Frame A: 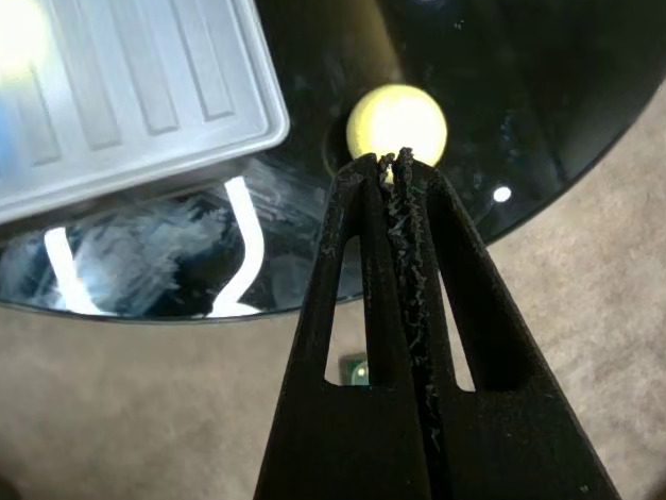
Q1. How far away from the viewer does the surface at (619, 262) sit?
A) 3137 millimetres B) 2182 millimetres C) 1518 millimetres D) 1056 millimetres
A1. D

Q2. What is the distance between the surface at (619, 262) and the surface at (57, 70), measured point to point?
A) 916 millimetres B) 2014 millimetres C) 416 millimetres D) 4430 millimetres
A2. A

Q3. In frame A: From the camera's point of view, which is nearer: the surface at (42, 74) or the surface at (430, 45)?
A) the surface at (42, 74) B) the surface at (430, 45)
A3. A

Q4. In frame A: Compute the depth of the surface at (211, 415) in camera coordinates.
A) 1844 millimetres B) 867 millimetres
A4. B

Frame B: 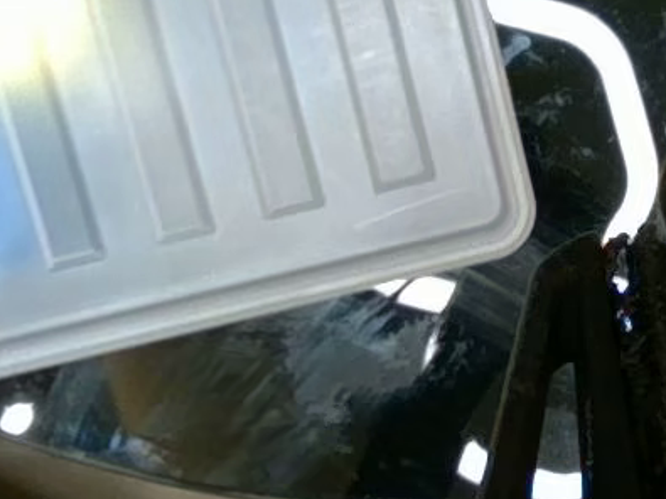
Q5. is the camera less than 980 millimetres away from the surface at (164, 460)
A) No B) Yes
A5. B

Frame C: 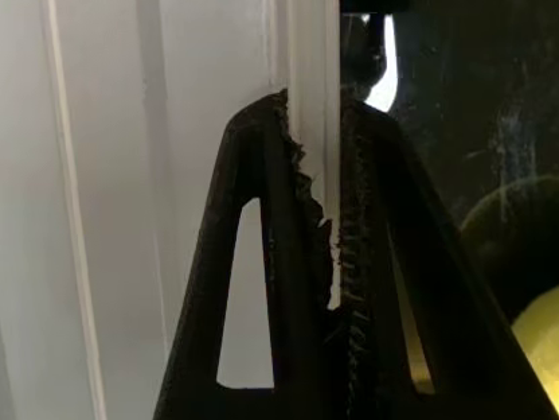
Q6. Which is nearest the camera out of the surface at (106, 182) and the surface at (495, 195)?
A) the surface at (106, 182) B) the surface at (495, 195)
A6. A

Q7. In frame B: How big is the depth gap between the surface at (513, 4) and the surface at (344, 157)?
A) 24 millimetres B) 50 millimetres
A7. B

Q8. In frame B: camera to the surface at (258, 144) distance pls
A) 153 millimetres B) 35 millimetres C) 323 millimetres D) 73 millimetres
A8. C

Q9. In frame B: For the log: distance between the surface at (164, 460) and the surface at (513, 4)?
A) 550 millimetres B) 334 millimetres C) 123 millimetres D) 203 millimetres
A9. D

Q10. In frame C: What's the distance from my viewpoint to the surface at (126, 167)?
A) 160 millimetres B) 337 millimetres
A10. A

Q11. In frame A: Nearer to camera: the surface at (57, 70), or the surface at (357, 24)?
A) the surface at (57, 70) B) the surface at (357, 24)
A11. A

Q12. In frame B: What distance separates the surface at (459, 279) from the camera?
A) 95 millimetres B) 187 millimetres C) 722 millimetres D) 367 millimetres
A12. D

